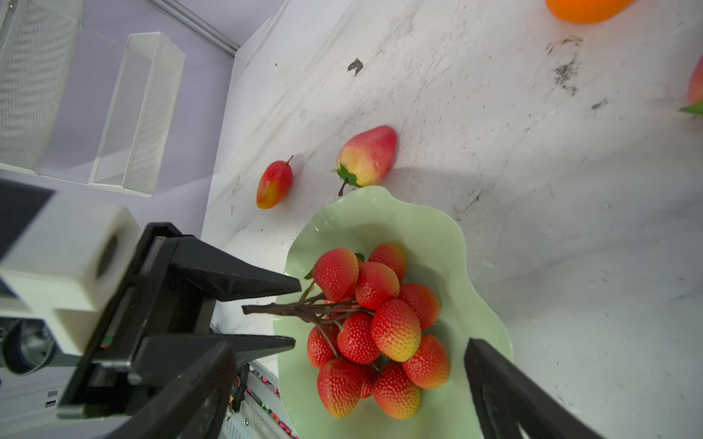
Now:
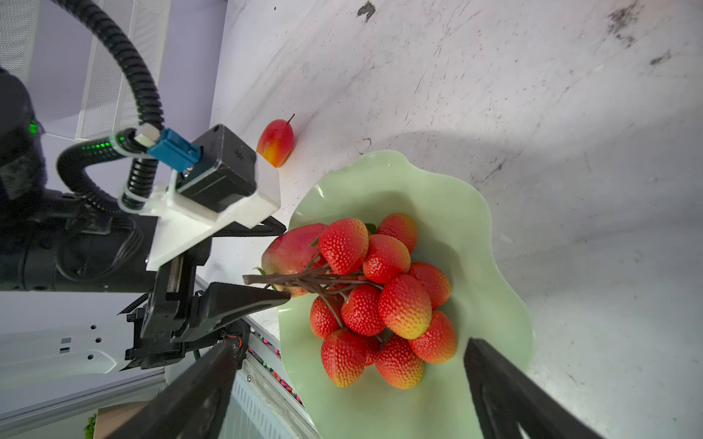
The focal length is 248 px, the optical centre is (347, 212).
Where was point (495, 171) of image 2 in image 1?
[473, 202]
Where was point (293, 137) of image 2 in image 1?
[291, 176]
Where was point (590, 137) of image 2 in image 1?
[551, 170]
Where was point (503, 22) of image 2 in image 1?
[470, 75]
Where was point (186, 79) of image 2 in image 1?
[195, 126]
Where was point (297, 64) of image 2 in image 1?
[296, 112]
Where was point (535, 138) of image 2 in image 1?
[505, 171]
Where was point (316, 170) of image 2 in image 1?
[313, 205]
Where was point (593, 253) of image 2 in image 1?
[565, 274]
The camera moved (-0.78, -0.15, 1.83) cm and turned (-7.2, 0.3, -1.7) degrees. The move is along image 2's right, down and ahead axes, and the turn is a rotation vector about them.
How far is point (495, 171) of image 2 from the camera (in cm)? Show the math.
Same point in image 1: (473, 202)
Lens distortion: small
With the camera's turn undone = (473, 202) rotated by (7.2, -0.3, 1.7) degrees = (474, 174)
Disparity in x = 474 - 495 = -21 px
Pixels from centre = 474 - 347 = 127 px
Depth = (focal length * move right - pixels from centre * move ahead) / disparity = (248 * (-0.78) - 127 * 1.83) / (-21) = (-193.44 - 232.41) / (-21) = -425.85 / (-21) = 20.3 cm
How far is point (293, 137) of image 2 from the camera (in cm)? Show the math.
Same point in image 1: (291, 176)
Lens distortion: small
With the camera's turn undone = (291, 176) rotated by (7.2, -0.3, 1.7) degrees = (290, 142)
Disparity in y = 142 - 137 = 5 px, too small to triangulate
Depth ≈ 37.9 cm
